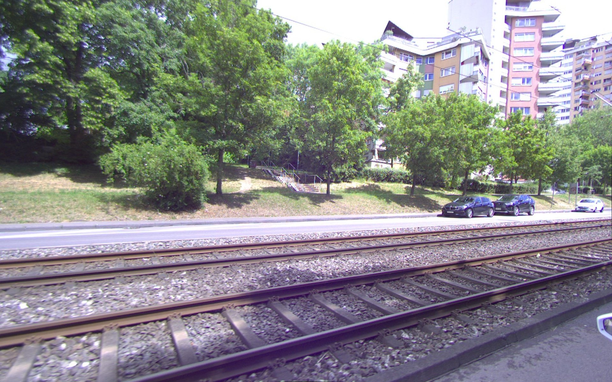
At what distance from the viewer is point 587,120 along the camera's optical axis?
69.7 meters

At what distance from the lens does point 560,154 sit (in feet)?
125

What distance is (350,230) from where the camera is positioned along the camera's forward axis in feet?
34.8

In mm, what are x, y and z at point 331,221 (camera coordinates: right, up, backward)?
(1107, -1280, -15096)

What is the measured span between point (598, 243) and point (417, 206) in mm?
13930

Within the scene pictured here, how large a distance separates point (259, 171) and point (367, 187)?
429 inches

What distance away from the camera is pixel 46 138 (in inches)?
969

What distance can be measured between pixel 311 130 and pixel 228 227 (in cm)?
1093

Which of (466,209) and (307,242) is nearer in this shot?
(307,242)

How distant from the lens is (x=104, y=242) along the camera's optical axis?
7409 mm

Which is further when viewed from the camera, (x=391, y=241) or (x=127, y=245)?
(x=391, y=241)

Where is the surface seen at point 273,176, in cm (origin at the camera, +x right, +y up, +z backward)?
(-342, 156, -3039)

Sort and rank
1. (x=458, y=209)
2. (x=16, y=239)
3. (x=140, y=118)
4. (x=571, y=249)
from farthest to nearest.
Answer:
(x=458, y=209)
(x=140, y=118)
(x=571, y=249)
(x=16, y=239)

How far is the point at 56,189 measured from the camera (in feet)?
57.2

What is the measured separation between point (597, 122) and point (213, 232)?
9481 cm

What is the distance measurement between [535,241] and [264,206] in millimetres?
12483

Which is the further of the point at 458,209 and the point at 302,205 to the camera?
the point at 458,209

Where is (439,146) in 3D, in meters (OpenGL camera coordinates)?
(9.74, 3.34, -23.34)

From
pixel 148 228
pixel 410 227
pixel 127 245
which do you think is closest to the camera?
pixel 127 245

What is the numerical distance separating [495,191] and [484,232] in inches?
1276

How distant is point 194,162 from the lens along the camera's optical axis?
14.9m

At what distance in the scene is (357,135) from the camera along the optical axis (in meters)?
19.9

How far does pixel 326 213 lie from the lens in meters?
18.5
